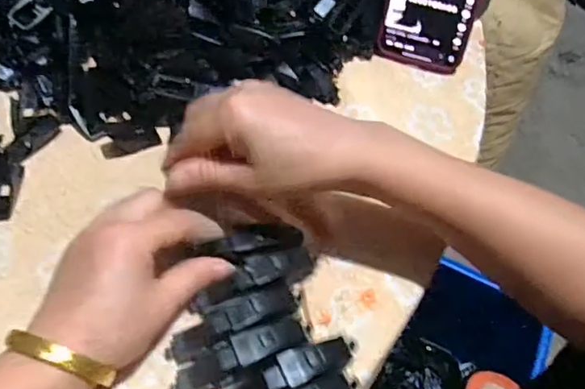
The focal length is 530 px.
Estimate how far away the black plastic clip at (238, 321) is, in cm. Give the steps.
Opposite edges: (166, 351), (291, 293)
Actual span ≈ 8.0 cm
Span in pixels = √((291 − 166)² + (351 − 293)²) = 138 px
Distance from the camera = focal length × actual span / span in pixels = 530 × 8.0 / 138 = 30.7 cm
